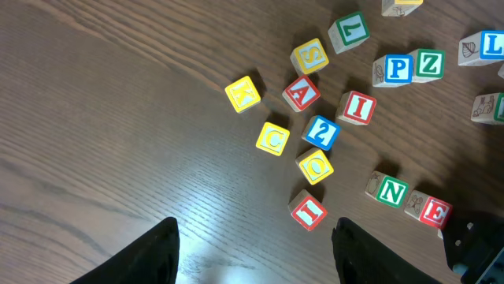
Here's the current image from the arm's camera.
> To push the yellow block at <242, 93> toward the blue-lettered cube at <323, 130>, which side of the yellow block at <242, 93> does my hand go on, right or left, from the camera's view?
left
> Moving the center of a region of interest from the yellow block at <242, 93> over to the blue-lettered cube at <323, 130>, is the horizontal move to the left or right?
right
